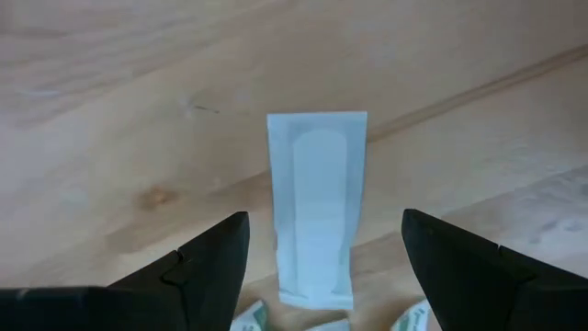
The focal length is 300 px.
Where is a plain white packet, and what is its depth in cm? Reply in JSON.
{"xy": [317, 139], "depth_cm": 10.4}
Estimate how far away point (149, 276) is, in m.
0.061
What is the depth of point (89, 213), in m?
0.114
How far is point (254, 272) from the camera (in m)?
0.129
